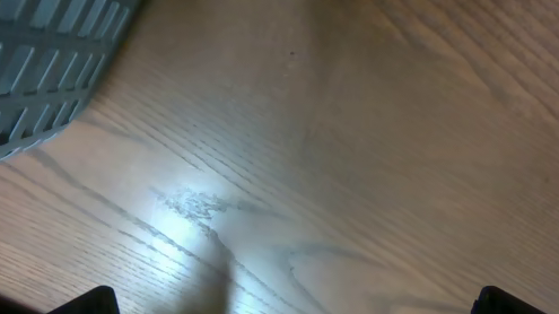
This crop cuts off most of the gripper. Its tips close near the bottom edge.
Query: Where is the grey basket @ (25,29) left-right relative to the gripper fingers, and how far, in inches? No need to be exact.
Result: Left by 5 inches
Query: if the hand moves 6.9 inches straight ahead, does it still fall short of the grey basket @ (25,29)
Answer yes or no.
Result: No
